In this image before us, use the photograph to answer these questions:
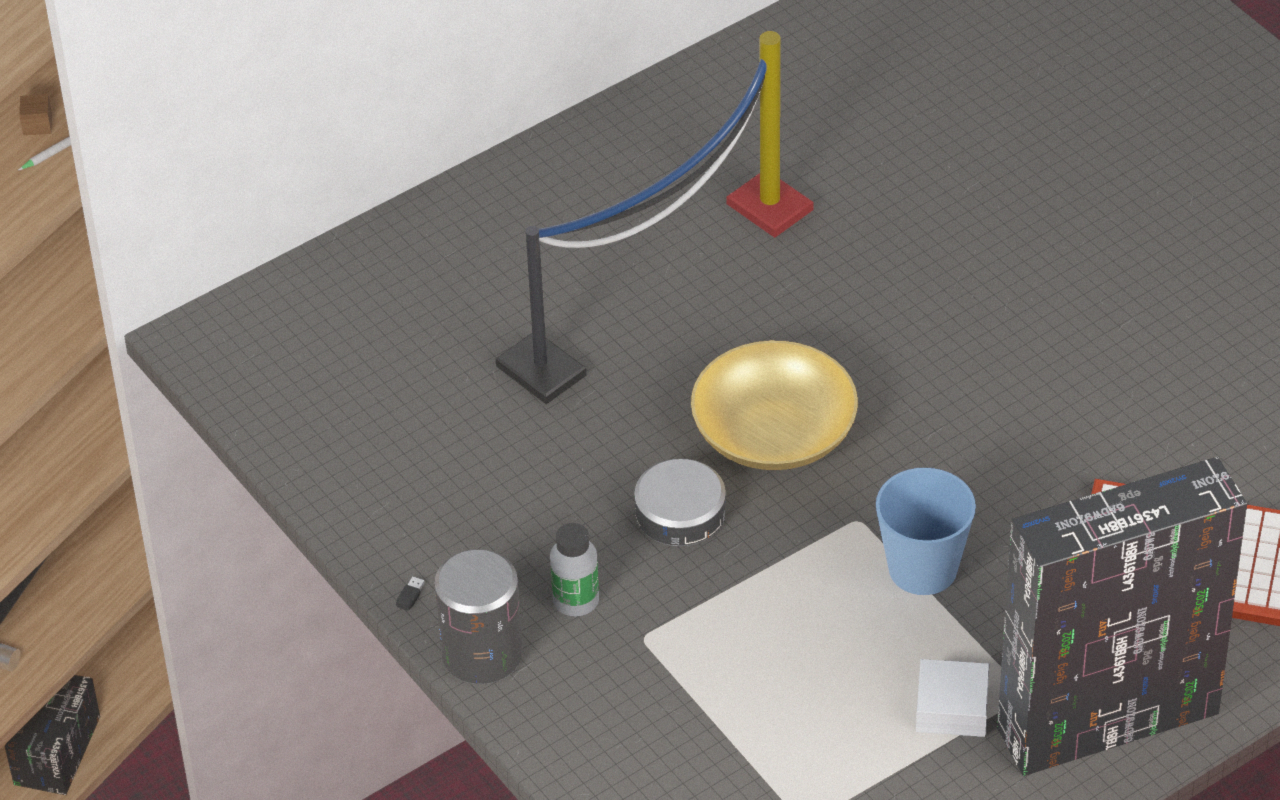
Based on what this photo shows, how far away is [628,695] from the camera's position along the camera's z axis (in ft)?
11.723

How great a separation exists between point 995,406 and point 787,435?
0.204 m

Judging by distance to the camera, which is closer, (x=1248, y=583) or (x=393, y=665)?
(x=1248, y=583)

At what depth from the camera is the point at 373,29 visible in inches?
151.14

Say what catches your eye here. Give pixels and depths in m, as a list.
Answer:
- can [479, 616]: 3.509 m

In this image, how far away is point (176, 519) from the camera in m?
4.118

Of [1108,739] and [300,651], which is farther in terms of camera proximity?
[300,651]

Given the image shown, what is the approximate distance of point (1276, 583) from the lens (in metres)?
3.621

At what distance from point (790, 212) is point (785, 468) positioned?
0.353 metres

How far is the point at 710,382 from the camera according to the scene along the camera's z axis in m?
3.791

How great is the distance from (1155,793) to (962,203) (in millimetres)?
751

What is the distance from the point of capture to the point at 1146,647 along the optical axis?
11.240ft

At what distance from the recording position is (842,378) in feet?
12.405

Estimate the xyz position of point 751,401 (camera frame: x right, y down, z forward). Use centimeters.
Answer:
(10.7, 0.1, 380.5)

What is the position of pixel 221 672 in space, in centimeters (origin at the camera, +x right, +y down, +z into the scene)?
(-45.8, 29.8, 432.8)

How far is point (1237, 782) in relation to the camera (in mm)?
4633

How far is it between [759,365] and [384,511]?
39.1cm

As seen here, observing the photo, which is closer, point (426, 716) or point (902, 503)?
point (902, 503)
